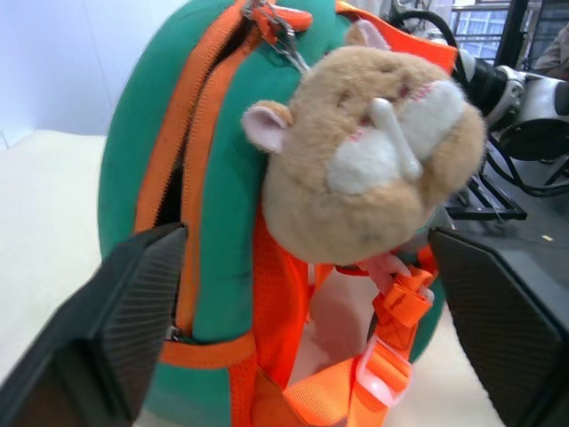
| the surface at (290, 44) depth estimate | 13 centimetres |
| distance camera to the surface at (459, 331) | 9 centimetres |
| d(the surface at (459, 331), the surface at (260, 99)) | 10 centimetres |
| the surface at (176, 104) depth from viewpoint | 13 centimetres |
